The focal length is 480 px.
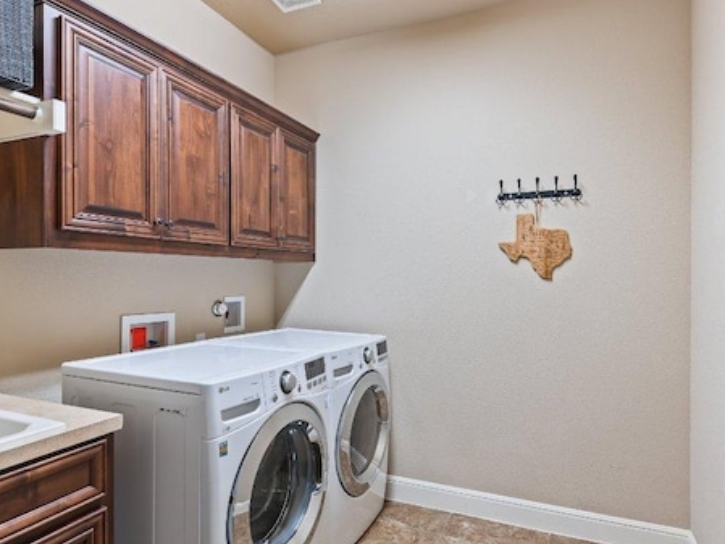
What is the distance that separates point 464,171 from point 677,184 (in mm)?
996

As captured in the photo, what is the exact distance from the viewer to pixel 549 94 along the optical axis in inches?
95.4

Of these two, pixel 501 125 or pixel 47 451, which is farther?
pixel 501 125

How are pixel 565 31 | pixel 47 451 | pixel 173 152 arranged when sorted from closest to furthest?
pixel 47 451
pixel 173 152
pixel 565 31

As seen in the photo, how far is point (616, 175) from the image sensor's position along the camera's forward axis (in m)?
2.28

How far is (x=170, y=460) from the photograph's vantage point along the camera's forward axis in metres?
1.42

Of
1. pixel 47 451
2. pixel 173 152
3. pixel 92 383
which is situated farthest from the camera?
pixel 173 152

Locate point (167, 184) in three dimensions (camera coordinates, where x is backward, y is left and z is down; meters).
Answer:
(-1.92, 0.76, -0.33)

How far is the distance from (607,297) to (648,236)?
1.09 ft

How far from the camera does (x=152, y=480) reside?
4.74 ft

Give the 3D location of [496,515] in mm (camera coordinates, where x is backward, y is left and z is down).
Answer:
(-2439, -708, 1286)

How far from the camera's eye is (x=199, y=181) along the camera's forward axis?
2093 millimetres

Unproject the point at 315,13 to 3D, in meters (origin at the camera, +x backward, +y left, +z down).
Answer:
(-2.68, 0.25, -1.38)

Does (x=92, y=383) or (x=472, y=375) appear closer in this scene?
(x=92, y=383)

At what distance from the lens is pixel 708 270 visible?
1.84m

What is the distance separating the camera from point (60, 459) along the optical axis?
47.5 inches

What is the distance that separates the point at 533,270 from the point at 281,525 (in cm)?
165

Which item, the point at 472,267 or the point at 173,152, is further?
the point at 472,267

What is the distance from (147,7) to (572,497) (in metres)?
3.09

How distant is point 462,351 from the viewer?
257cm

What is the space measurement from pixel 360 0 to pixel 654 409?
247 centimetres

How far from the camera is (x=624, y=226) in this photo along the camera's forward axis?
2.25 m

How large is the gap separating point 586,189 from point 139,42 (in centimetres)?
201
